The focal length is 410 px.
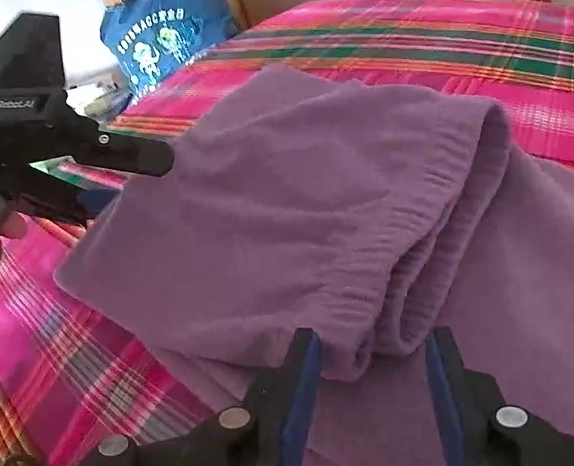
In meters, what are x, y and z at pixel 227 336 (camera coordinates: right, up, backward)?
(-0.023, -0.038, -0.151)

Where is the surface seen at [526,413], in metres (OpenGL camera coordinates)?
(0.042, -0.034, -0.060)

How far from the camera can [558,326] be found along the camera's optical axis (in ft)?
0.414

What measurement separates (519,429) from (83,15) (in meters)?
1.980

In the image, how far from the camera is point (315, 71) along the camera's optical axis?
1.241 ft

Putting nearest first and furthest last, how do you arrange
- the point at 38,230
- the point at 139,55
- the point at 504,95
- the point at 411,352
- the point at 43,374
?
the point at 411,352
the point at 43,374
the point at 504,95
the point at 38,230
the point at 139,55

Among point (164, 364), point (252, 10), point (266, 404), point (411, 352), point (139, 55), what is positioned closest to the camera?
point (266, 404)

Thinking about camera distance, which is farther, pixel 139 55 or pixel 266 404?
pixel 139 55

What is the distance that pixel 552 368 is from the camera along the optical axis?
0.117 m

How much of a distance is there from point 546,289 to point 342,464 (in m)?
0.104

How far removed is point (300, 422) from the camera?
7.6cm

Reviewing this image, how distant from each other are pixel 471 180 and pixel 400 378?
0.099 m

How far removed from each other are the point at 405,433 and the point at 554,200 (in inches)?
4.96

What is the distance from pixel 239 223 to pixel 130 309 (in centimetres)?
6.4

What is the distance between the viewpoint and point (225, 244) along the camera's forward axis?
18.4 centimetres

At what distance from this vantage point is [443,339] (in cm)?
9.2

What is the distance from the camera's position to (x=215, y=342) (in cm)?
15.2

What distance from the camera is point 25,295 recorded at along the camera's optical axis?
0.855 feet

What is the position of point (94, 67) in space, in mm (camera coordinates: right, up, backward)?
(-908, 722, -1618)

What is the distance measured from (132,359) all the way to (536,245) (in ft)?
0.646

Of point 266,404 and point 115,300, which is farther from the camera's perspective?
point 115,300

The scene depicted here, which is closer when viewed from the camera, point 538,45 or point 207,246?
point 207,246

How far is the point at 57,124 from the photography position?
0.157m
